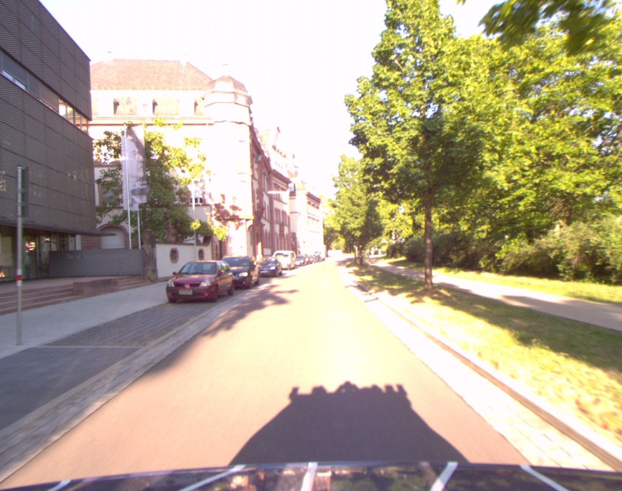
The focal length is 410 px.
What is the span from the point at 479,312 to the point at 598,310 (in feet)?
8.20

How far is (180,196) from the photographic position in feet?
109

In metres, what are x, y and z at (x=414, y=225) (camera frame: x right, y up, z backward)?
(13.13, 2.52, -52.41)

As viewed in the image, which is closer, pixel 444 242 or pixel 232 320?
pixel 232 320

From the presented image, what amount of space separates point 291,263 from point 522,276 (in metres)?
26.6

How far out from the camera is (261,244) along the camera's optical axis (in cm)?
4774

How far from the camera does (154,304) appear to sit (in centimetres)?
1412

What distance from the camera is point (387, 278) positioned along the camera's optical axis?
21.5 m

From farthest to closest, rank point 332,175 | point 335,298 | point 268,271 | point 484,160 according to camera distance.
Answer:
1. point 332,175
2. point 268,271
3. point 335,298
4. point 484,160

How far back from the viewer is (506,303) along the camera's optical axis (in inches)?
432

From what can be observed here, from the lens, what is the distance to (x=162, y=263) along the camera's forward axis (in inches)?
981

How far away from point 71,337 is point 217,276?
5.91 meters

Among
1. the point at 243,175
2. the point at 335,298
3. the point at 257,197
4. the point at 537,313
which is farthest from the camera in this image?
the point at 257,197

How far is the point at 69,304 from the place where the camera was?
14.8 metres

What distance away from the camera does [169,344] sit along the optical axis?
8056mm

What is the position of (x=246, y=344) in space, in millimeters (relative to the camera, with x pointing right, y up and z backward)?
(-1195, -1819, -7550)

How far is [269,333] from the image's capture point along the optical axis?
8439mm

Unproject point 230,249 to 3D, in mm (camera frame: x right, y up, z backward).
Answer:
(-7925, -430, -40551)

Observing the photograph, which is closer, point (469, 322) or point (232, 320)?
point (469, 322)

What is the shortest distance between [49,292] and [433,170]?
14443mm

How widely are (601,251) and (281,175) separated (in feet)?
204

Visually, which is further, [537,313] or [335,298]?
[335,298]

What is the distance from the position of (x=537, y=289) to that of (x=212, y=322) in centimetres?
1061
